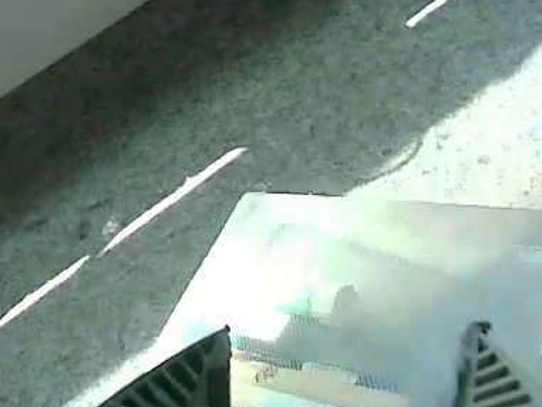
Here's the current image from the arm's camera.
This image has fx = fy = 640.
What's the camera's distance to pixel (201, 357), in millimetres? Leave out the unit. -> 118
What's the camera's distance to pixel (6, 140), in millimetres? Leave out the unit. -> 438
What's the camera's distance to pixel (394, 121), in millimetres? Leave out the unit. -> 389
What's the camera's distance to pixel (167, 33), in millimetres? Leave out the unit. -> 466
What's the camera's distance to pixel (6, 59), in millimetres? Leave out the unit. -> 447
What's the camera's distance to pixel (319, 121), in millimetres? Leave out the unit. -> 400
